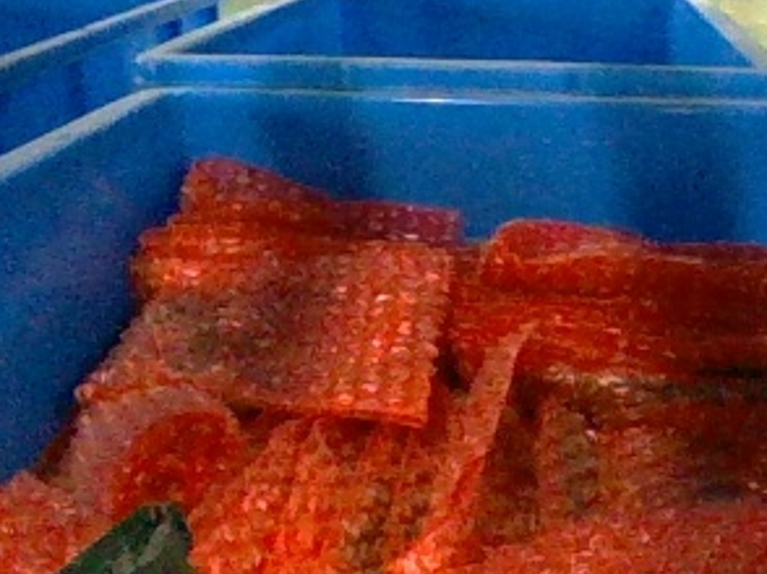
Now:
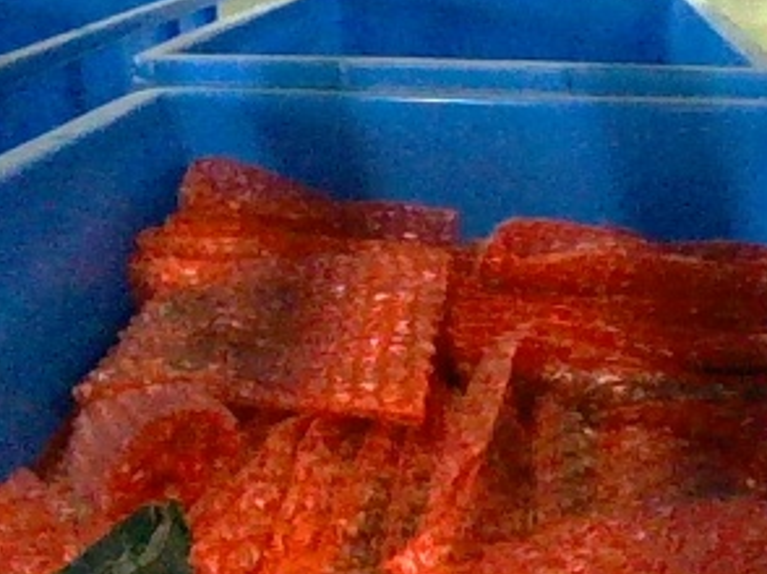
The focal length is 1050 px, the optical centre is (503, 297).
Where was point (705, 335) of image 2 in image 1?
[708, 336]
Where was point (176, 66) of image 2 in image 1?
[177, 66]
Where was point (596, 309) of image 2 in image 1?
[598, 310]
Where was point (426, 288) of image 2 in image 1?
[428, 289]
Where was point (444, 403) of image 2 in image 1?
[447, 404]
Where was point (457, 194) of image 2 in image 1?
[460, 195]
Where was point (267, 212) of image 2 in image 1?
[269, 213]
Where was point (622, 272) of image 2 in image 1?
[624, 274]
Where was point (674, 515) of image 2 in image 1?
[677, 517]
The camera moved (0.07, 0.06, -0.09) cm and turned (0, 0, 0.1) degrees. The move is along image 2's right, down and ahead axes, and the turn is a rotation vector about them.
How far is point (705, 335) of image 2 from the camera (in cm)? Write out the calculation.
In image 1: (708, 336)
Lens distortion: small
Without the rotation = (708, 336) rotated by (0, 0, -0.1) degrees = (708, 336)
Parallax in x = 708 - 705 = 3 px, too small to triangulate
Estimated depth ≈ 44.2 cm
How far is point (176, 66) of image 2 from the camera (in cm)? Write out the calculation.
In image 1: (177, 66)
Lens distortion: small
Without the rotation = (177, 66) rotated by (0, 0, -0.1) degrees = (177, 67)
Parallax in x = 177 - 176 = 1 px, too small to triangulate
Estimated depth ≈ 55.5 cm
